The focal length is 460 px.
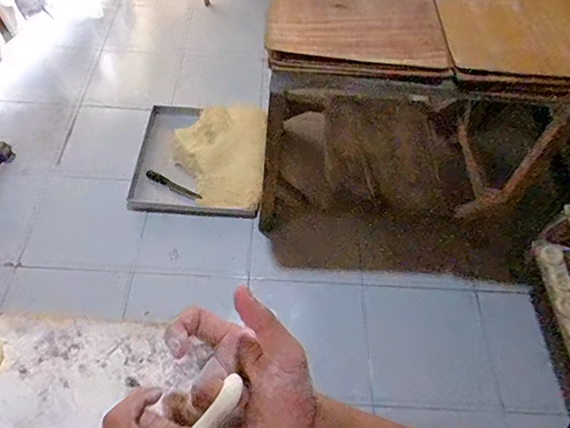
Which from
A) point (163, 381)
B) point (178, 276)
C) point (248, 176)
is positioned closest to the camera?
point (163, 381)

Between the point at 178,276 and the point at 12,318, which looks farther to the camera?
the point at 178,276

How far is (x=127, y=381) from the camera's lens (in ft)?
1.52

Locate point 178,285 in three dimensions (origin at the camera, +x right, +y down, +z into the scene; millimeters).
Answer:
(-388, 259, 1638)

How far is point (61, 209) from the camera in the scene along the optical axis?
1.78 meters

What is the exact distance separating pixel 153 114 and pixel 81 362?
5.383ft

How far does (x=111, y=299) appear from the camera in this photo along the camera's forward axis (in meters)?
1.60

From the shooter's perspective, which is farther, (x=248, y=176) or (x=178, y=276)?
(x=248, y=176)

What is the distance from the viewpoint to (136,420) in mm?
293

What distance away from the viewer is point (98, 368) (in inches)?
18.48

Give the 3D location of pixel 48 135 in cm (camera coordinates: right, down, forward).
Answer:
(-105.8, -35.0, 201.5)

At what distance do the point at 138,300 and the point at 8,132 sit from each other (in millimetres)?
1033

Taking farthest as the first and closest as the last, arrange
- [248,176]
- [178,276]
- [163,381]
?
1. [248,176]
2. [178,276]
3. [163,381]

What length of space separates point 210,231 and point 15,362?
1256 millimetres

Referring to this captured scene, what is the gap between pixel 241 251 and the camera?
1.67 metres

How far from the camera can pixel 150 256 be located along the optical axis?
1.67 m

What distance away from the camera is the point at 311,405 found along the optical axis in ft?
1.11

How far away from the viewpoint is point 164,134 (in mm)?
1950

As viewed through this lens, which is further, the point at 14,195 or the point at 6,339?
the point at 14,195

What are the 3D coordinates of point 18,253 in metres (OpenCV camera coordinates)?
(-0.984, 0.144, 1.659)

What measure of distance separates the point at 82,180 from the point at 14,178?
0.28 metres

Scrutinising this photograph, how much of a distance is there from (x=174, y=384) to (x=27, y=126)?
1.99 metres

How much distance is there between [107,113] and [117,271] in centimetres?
82.3
